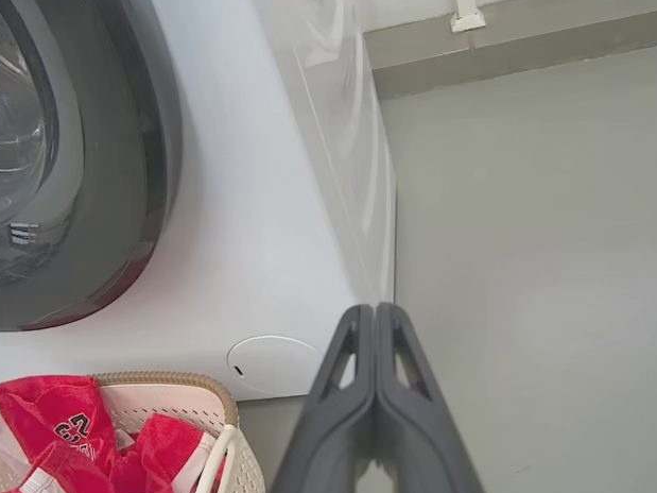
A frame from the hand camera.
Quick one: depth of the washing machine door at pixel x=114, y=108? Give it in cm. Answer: About 35.4 cm.
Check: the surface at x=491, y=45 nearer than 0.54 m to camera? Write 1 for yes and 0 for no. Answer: 0
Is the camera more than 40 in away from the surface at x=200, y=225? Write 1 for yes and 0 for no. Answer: 0
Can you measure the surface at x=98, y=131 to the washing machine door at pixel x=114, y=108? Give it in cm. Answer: Around 2.5 cm, point to point.
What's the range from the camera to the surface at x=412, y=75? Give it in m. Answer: 1.175 m.
